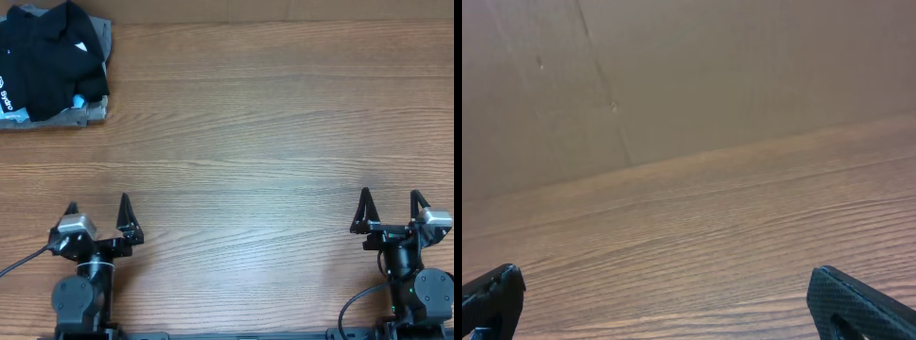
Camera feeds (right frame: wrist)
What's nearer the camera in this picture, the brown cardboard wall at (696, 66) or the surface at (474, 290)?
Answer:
surface at (474, 290)
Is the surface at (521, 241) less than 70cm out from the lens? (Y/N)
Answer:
Y
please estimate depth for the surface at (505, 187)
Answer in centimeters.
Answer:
64.4
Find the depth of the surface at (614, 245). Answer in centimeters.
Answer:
41.7
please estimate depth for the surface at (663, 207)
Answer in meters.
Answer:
0.479
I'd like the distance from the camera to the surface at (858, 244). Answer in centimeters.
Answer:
34.3
